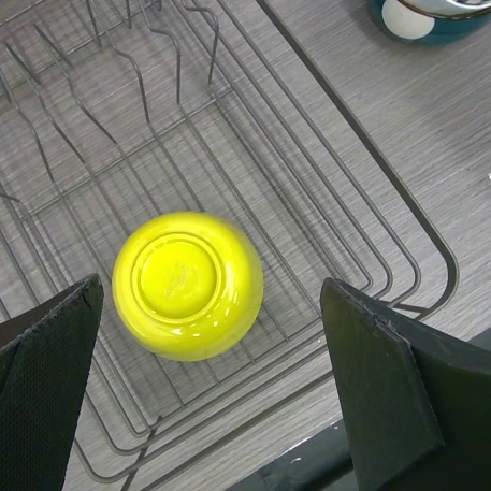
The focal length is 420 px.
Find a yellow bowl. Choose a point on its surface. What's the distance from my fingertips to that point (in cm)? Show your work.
Where the fingertips would meet: at (216, 287), depth ≈ 14.9 cm
Yellow bowl: at (187, 273), depth ≈ 27.1 cm
Ahead = object depth - fingertip depth = 27.1 - 14.9 = 12.2 cm
Right of the fingertips ≈ -2.1 cm
Down from the fingertips ≈ 0.6 cm
Total distance = sqrt(ahead^2 + right^2 + down^2) = sqrt(12.2^2 + (-2.1)^2 + 0.6^2) = 12.4 cm
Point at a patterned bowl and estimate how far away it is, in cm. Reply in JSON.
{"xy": [398, 17], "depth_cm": 31.6}
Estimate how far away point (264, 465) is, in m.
0.32
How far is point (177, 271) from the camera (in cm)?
27.1
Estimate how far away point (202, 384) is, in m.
0.33
